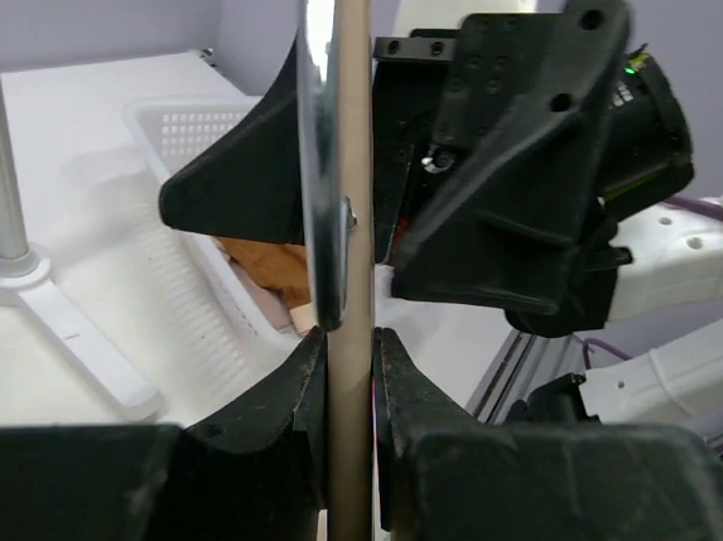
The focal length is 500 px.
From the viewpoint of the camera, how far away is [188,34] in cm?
83.5

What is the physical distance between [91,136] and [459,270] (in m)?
0.627

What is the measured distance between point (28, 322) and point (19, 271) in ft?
0.147

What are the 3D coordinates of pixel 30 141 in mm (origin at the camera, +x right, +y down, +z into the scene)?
(-378, -147, 573)

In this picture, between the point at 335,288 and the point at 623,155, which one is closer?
the point at 335,288

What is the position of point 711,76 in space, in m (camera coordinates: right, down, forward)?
(0.398, -0.221, 0.551)

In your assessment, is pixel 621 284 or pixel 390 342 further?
pixel 621 284

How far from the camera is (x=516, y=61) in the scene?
17.5cm

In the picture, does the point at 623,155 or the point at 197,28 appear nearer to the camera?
the point at 623,155

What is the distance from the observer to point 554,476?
3.1 cm

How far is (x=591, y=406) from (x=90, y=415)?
431mm

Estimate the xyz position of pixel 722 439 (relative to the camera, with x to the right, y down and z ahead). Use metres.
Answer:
(0.512, 0.240, 0.674)

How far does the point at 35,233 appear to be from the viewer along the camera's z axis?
0.498 m

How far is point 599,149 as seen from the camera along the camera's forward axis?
0.159 m

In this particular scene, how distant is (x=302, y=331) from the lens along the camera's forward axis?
21.11 inches

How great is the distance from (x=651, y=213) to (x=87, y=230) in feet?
1.706

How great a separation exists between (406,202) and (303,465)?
13.6cm

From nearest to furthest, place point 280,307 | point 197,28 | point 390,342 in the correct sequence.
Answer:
point 390,342, point 280,307, point 197,28

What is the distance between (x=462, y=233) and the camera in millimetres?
129

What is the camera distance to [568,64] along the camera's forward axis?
153 mm

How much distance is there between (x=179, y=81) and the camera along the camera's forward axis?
77.9cm

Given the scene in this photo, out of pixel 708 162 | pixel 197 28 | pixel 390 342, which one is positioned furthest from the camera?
pixel 197 28

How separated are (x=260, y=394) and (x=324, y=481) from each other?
33 millimetres
